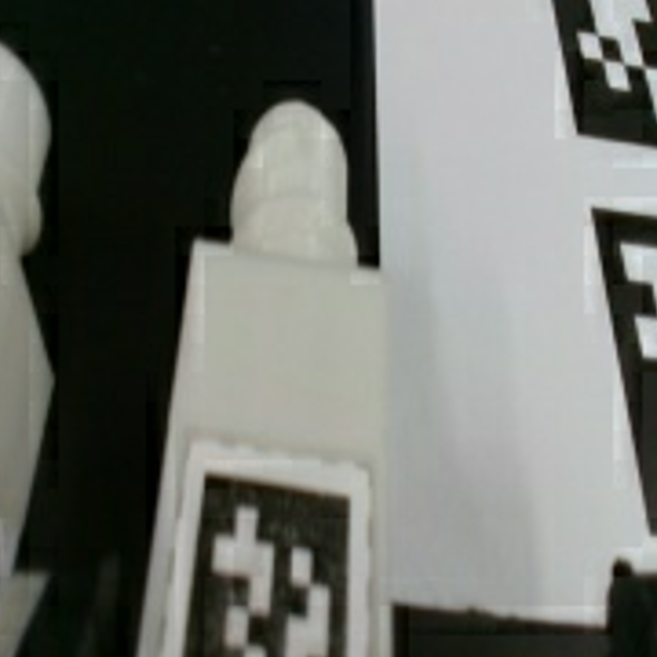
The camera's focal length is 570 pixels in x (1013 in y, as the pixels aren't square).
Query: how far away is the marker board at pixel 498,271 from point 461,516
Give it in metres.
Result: approximately 0.037 metres
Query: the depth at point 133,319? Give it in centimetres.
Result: approximately 11.9 centimetres
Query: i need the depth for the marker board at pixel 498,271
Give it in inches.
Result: approximately 5.2 inches
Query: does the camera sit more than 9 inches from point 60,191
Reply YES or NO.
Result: NO
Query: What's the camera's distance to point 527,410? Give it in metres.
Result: approximately 0.122 metres
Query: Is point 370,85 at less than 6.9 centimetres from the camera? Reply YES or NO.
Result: NO
